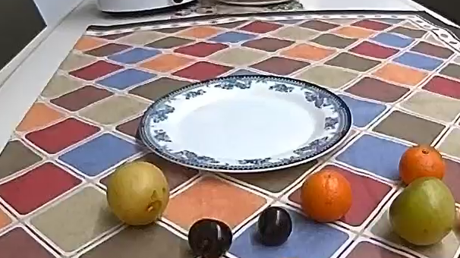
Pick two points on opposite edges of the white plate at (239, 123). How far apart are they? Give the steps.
Actual size: about 21.6 cm
Edges: (140, 123), (351, 123)
Apparent size = 351 - 140 = 211 px
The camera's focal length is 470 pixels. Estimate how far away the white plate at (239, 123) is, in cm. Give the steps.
Depth = focal length * actual size / apparent size = 470 * 21.6 / 211 = 48.1 cm
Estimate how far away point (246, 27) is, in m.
0.83
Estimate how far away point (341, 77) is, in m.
0.60
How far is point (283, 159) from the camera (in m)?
0.41
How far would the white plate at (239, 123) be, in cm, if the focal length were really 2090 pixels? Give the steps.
Depth = focal length * actual size / apparent size = 2090 * 21.6 / 211 = 214.0 cm
